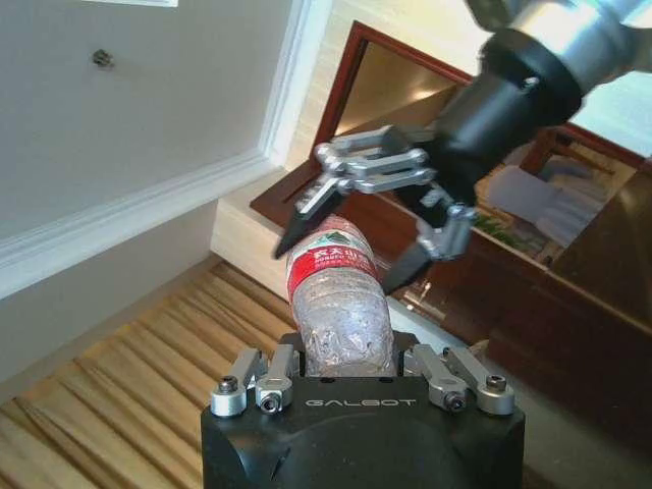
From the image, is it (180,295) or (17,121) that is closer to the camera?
(17,121)

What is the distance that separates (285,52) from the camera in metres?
2.085

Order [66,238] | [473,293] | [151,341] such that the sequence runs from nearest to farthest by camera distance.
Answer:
[66,238] < [473,293] < [151,341]

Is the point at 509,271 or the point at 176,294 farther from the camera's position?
the point at 176,294

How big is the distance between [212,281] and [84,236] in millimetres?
1036

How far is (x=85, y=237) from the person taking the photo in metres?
1.643

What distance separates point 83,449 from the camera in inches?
66.98

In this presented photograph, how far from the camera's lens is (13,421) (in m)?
1.687

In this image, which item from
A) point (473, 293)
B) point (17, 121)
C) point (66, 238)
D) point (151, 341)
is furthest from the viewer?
point (151, 341)

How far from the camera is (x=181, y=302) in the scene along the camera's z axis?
2.460 m

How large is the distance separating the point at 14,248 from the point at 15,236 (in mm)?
43

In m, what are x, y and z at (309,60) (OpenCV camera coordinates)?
(-0.096, -0.993, 2.096)

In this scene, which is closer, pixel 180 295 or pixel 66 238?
pixel 66 238

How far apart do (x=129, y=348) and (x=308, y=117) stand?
1.612 metres

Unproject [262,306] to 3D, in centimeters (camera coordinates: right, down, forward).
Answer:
(-41.8, 36.3, 257.6)

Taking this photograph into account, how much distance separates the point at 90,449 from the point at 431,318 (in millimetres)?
1616

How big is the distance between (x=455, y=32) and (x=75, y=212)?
1.766m

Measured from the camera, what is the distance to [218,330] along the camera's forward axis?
238.5 centimetres

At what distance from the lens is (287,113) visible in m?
2.321

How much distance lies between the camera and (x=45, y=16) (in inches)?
44.74

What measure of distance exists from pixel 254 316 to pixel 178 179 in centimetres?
94.9

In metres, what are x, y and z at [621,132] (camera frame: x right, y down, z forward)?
(1.159, -0.459, 1.561)

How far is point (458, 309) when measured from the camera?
1892 mm
